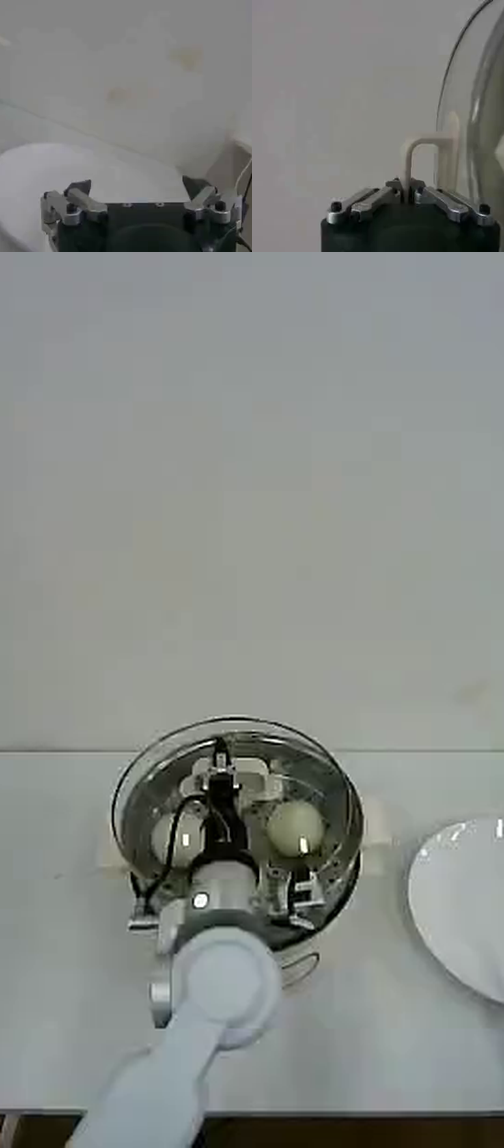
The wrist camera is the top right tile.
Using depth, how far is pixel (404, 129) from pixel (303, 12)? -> 31.7 centimeters
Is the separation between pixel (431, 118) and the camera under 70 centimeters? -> yes
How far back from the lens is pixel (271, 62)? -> 48.5 centimeters
